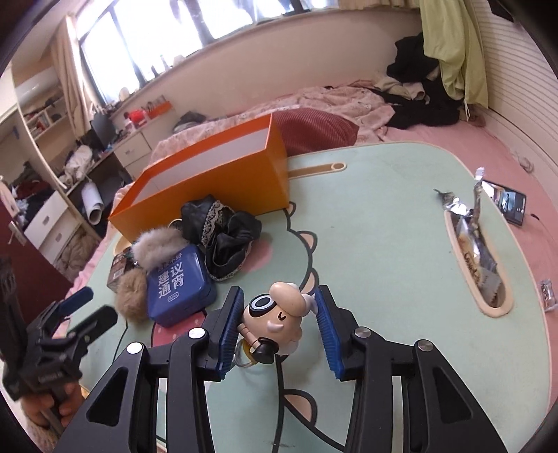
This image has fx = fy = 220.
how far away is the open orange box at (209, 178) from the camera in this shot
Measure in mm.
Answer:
Around 188 millimetres.
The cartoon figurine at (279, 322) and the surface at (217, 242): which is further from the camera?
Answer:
The surface at (217, 242).
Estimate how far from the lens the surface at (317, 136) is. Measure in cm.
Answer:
Around 29.2 centimetres.
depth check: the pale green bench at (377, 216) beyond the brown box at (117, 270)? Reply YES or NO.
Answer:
NO.
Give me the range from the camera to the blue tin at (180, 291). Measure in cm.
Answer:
Around 15.6 centimetres.
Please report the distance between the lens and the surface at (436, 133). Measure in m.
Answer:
Around 0.553 metres.
